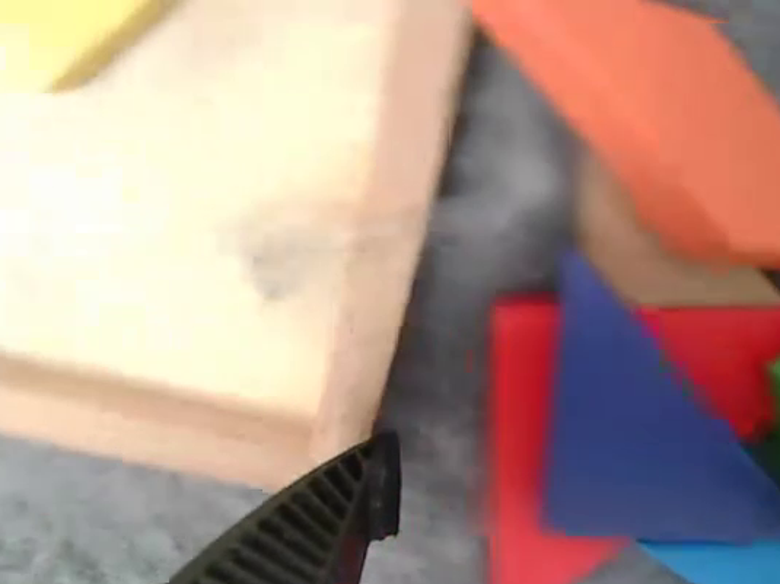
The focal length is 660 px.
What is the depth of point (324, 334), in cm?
11.5
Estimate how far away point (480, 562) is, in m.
0.14
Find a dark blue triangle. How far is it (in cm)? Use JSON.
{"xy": [645, 466], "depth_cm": 10.7}
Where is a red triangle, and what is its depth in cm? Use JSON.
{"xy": [537, 564], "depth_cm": 12.2}
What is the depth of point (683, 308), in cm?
10.7
